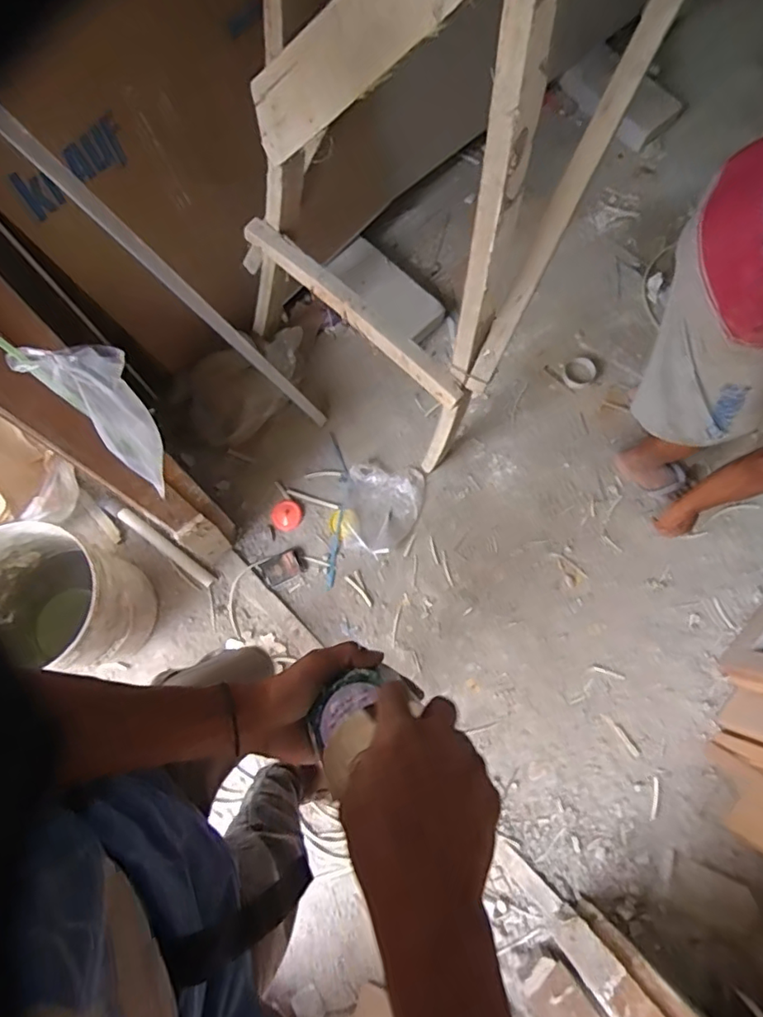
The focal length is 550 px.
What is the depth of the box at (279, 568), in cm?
143.1
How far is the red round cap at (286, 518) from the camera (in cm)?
147.9
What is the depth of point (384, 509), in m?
1.474
